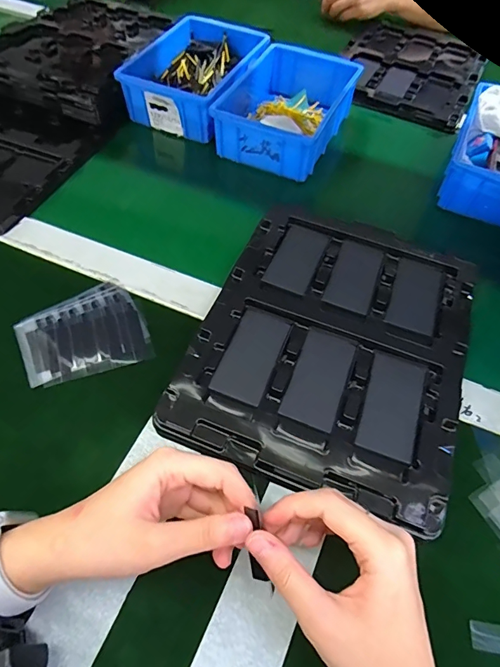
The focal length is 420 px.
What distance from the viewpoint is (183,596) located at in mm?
279

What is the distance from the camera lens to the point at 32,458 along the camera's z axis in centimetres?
32.5

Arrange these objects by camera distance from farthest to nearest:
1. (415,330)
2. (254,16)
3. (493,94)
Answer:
(254,16) > (493,94) > (415,330)

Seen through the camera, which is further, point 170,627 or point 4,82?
point 4,82

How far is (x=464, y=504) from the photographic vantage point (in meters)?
0.318

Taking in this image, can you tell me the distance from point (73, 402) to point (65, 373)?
0.095 feet

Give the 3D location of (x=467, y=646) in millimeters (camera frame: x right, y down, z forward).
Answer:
(143, 205, 274)

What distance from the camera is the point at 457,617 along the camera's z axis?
0.282 meters

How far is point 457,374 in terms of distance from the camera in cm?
35.6

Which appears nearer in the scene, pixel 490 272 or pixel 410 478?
pixel 410 478

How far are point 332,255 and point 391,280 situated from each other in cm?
6.3

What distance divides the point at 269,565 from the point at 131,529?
76 millimetres

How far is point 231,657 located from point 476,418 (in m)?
0.263

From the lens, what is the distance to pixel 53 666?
258mm

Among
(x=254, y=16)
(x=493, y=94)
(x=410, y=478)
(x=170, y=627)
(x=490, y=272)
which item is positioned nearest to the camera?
(x=170, y=627)

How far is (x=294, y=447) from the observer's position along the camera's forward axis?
0.314 m

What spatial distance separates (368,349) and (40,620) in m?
0.310

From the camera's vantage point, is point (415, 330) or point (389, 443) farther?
point (415, 330)

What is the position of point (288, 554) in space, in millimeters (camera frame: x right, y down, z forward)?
(20, 116, 218)

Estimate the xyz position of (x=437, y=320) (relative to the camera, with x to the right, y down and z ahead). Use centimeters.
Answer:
(17.2, -1.2, 38.2)

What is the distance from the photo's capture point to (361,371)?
352 mm

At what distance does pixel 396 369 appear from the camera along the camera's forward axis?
0.354m

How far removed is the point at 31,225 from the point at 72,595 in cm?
37.4
